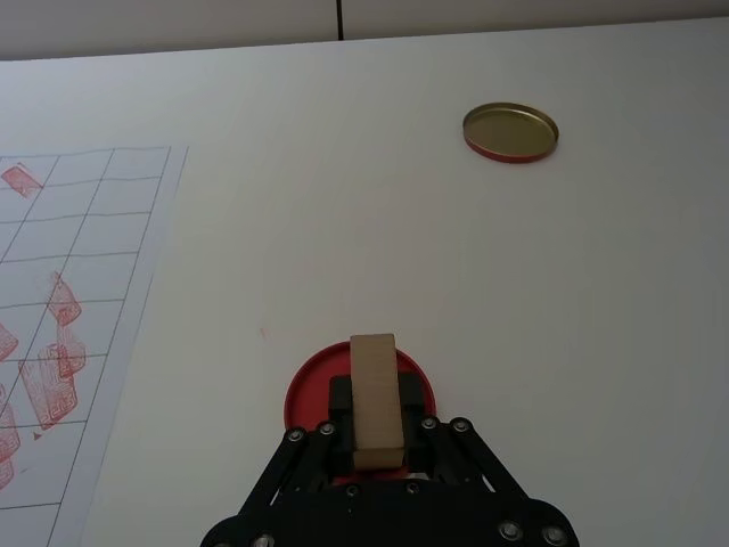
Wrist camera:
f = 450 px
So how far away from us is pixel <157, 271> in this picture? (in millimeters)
Maybe 253 millimeters.
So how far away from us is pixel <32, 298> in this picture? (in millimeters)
Maybe 243 millimeters.
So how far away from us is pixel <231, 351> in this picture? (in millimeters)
Maybe 223 millimeters.
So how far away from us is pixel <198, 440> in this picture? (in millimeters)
Maybe 197 millimeters.
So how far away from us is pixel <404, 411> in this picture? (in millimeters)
Maybe 157 millimeters.
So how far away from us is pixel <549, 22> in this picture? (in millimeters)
Maybe 435 millimeters.
